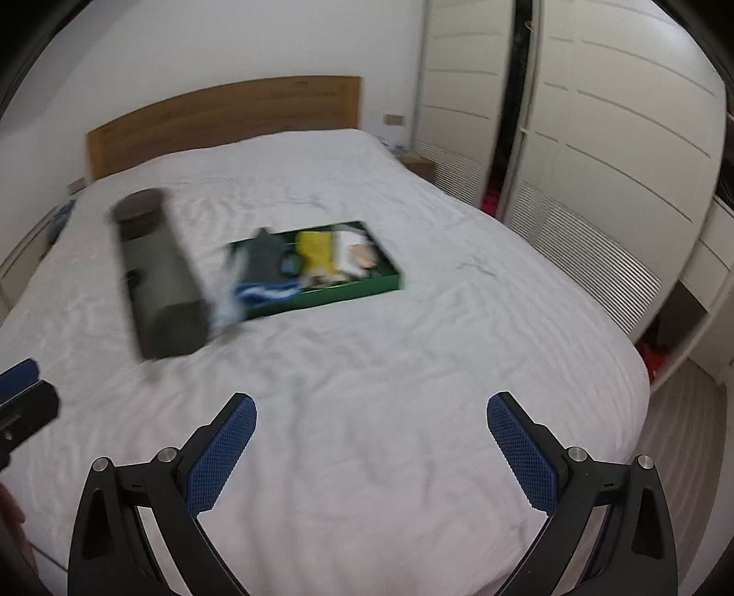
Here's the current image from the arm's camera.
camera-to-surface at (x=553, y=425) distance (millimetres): 338
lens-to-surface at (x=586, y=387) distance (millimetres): 393
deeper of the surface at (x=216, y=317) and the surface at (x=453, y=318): surface at (x=453, y=318)
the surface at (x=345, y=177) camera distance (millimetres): 940
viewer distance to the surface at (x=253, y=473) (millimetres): 260
